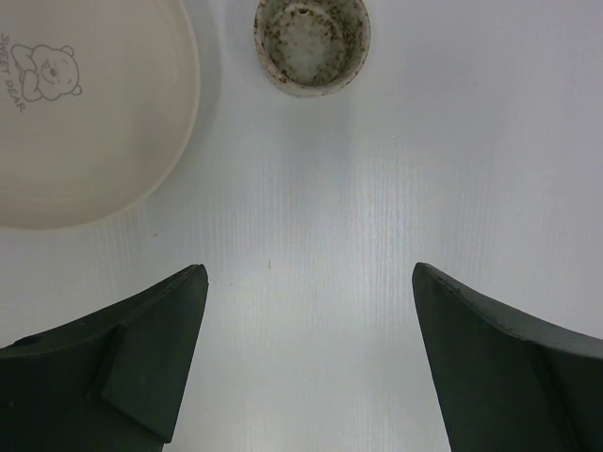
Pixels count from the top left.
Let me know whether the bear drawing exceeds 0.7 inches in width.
Yep
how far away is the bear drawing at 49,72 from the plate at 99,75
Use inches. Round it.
That's roughly 1 inch.
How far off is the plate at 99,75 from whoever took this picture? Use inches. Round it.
9 inches, roughly.
